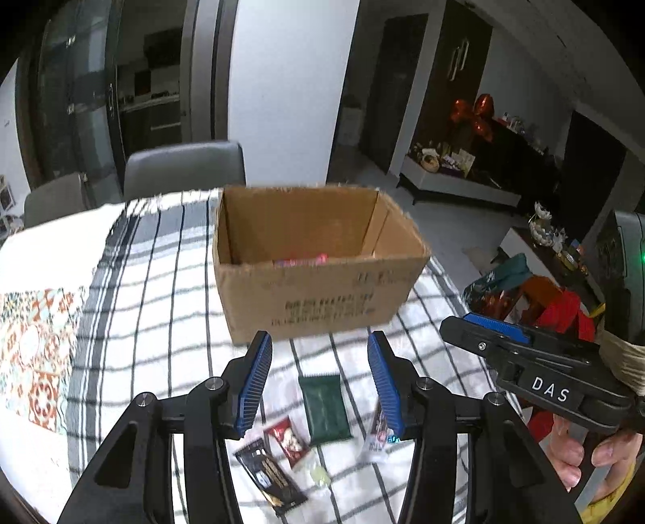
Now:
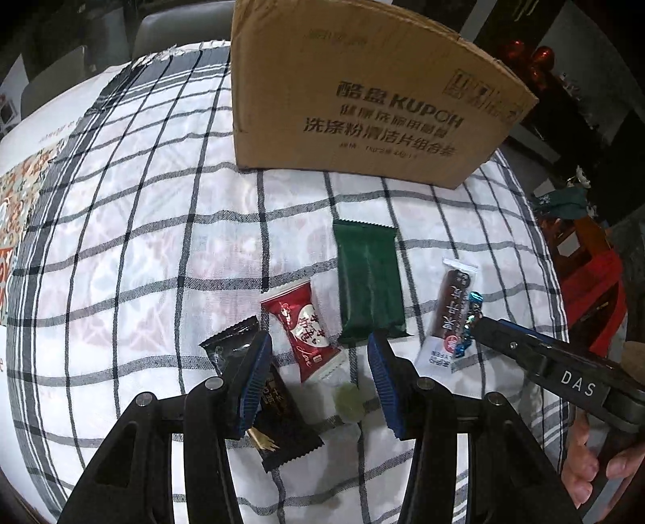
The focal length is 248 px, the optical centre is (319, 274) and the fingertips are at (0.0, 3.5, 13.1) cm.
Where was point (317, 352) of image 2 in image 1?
[297, 453]
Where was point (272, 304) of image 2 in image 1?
[269, 430]
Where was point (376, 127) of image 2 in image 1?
[315, 315]
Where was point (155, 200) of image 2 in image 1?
[183, 367]
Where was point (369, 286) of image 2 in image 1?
[323, 414]
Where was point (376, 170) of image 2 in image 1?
[325, 330]
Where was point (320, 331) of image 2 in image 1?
[297, 441]
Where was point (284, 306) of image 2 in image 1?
[276, 430]
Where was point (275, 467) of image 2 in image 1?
[283, 514]
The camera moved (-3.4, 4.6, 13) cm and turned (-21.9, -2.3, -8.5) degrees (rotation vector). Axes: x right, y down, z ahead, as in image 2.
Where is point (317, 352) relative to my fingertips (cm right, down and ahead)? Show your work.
Same point in image 1: (297, 453)
Lens distortion: too large to triangulate
Estimated depth ≈ 14.1 cm
Right of the camera ≈ -0.1 cm
Down from the camera ≈ 4.6 cm
Offset = (right, down, depth) − fingertips = (-0.1, 4.6, 14.1) − (0.0, 3.5, 13.1) = (-0.1, 1.1, 1.0) cm
Is that point where the fingertips would close? maybe
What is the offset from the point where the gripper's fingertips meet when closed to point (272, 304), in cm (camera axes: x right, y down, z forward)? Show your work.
Same point in image 1: (269, 430)
Lens distortion: too large to triangulate
Estimated depth ≈ 14.8 cm
Right of the camera = (x − centre x) × depth / focal length = (272 − 319) × 14.8 / 248 = -2.8 cm
Down from the camera = (y − centre y) × depth / focal length = (304 − 274) × 14.8 / 248 = 1.8 cm
Offset = (right, down, depth) − fingertips = (-2.8, 1.8, 14.8) − (0.0, 3.5, 13.1) = (-2.8, -1.7, 1.7) cm
Is that point where the fingertips would close? no
